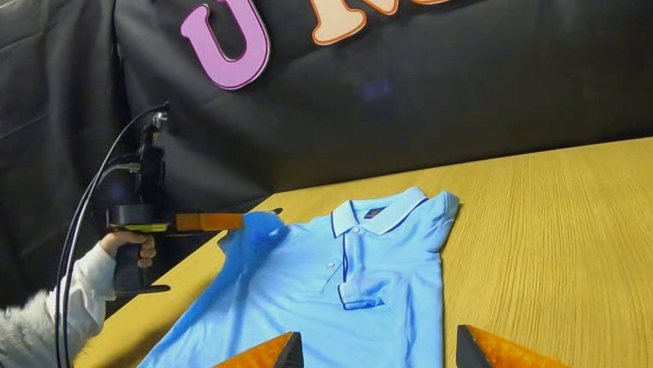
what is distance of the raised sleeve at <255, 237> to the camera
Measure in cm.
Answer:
49.8
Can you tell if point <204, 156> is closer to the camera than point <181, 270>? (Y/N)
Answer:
N
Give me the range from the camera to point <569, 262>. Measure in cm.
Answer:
21.8
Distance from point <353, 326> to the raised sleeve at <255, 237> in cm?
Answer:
27.3
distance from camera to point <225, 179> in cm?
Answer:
89.0
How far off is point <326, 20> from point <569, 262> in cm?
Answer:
60.2
